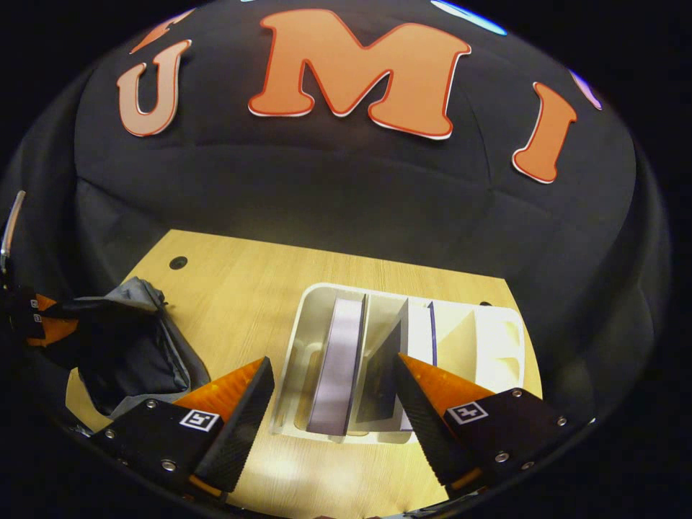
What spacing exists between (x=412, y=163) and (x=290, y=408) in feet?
1.74

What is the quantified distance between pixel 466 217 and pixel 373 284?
28.3 cm

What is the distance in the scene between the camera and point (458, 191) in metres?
0.42

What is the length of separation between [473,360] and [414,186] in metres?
0.37

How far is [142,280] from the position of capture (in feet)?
1.23

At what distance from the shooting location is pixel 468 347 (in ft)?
0.91

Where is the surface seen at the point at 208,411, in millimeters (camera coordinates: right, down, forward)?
(-59, 77, 67)

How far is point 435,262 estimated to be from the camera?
60.0cm

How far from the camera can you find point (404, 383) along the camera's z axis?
0.12 m

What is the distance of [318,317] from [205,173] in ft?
1.48

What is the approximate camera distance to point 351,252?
609 mm

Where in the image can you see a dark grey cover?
(383, 378)

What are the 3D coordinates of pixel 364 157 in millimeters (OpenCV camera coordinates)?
(38, -217, 397)

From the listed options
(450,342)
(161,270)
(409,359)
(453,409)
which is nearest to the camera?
(453,409)

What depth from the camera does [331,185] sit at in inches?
17.97

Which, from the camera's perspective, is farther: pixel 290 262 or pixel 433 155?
pixel 290 262

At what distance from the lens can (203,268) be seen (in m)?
0.49

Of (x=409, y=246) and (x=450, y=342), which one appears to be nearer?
(x=450, y=342)
